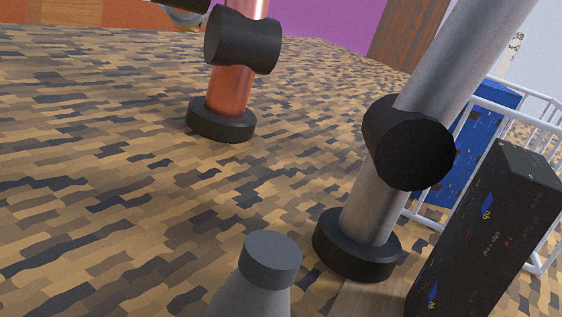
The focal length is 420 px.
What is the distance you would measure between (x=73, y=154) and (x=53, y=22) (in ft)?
8.077

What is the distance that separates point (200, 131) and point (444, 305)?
42.7 cm

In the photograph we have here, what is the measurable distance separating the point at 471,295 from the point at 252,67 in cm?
42.9

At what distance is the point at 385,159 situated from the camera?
0.383 metres

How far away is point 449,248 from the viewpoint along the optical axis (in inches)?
13.82

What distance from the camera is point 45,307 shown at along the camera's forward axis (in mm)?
305

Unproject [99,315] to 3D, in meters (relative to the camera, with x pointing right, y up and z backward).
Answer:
(-0.135, -0.117, -0.313)

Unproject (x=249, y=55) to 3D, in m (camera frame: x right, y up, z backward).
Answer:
(-0.046, 0.147, -0.602)

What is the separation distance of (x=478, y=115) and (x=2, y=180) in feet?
1.975

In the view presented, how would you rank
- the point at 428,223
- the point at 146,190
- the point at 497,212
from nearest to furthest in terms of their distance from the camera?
1. the point at 497,212
2. the point at 146,190
3. the point at 428,223

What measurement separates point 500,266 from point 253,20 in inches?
17.66

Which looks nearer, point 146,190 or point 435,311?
point 435,311

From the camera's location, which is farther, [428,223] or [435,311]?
[428,223]

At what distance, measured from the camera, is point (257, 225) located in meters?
0.478

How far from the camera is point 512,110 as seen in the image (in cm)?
51.7

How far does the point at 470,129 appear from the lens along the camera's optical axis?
2.038ft

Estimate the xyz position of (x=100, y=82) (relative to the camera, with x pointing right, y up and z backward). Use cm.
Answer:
(-30.6, 12.9, -71.2)

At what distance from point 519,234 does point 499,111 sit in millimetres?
272

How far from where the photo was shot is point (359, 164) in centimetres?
73.6

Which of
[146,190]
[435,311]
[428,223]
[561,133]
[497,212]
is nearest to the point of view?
[497,212]

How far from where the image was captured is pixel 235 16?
1.922ft

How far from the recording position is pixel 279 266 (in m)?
0.196

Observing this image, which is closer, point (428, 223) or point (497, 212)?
point (497, 212)
